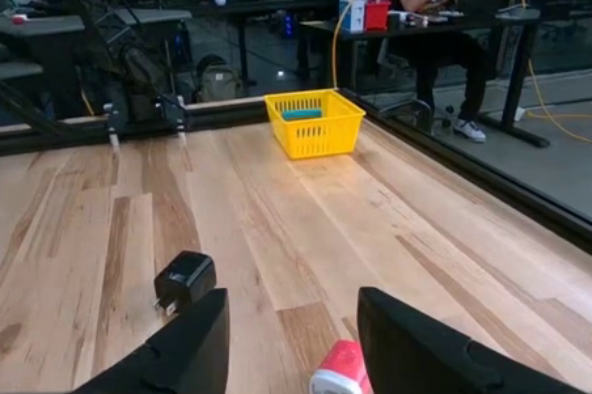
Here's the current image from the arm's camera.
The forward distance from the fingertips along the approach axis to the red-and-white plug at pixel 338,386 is 82 millimeters.
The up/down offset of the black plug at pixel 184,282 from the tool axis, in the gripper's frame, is 87 millimeters down.
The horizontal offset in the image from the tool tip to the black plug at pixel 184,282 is 66 millimeters to the left.
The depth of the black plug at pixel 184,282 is 308 millimeters.
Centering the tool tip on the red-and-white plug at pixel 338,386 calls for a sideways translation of 31 millimeters to the right.
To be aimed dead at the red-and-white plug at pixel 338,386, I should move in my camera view down.
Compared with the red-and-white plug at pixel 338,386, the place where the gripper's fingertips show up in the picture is higher.
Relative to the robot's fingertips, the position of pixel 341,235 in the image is higher.
